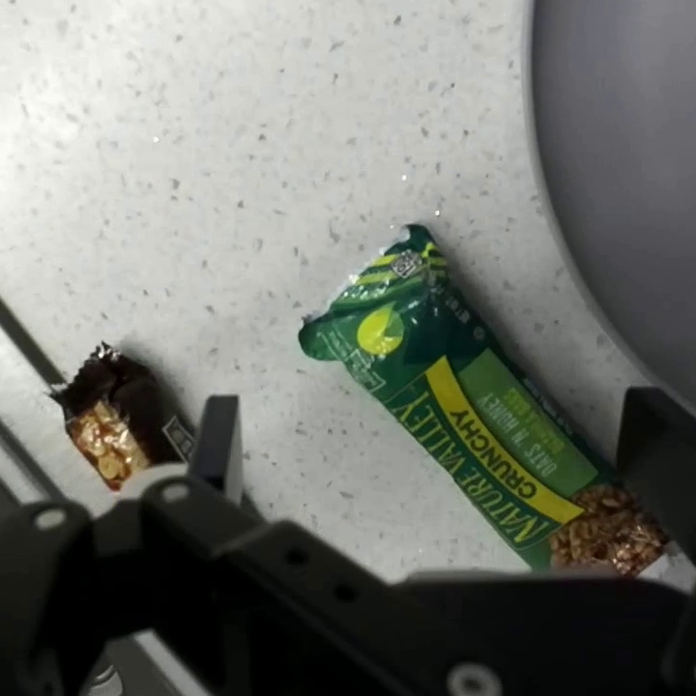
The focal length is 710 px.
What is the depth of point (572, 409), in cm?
23.0
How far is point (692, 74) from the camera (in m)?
0.196
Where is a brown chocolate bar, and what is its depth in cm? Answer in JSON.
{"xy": [130, 436], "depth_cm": 22.3}
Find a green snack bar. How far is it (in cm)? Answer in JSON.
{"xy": [410, 339], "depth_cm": 20.3}
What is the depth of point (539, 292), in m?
0.220
